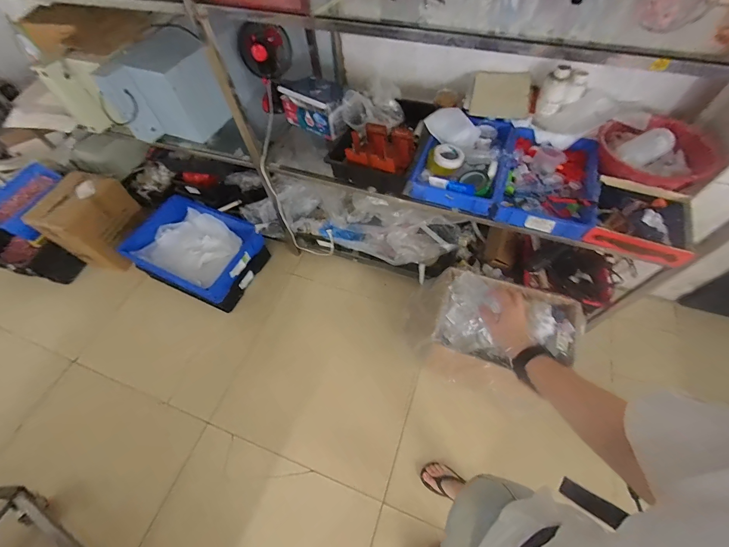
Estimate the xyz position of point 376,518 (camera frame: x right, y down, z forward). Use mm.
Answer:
(45, 873, 1120)

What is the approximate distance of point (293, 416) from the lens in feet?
4.21

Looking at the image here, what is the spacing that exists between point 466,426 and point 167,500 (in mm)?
1151

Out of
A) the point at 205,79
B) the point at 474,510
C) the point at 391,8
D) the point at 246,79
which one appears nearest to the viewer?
the point at 474,510

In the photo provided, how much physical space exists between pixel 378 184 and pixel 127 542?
1475 millimetres

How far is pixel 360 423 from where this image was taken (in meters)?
1.31

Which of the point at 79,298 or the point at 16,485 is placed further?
the point at 79,298

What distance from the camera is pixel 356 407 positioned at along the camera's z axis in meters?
1.33

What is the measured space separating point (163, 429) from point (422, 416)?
1.06m

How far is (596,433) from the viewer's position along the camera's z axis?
0.42 meters

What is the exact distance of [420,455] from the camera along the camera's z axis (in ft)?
4.16

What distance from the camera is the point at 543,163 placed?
1.08 meters

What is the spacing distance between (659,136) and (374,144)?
91.2cm

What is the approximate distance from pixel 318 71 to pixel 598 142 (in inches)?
45.05

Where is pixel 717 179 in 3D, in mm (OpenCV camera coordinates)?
(1157, -307, 1028)

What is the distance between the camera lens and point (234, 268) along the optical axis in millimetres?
1520

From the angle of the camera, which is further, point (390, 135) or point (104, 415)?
point (104, 415)

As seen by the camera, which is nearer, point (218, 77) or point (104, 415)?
point (218, 77)

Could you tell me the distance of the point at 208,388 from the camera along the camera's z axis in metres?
1.36

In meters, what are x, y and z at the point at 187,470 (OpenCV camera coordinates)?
(-0.675, 0.754, 1.202)

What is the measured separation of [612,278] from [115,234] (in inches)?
92.07

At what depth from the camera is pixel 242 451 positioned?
1.24m

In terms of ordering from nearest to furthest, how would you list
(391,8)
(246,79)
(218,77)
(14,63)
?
(391,8) → (218,77) → (246,79) → (14,63)
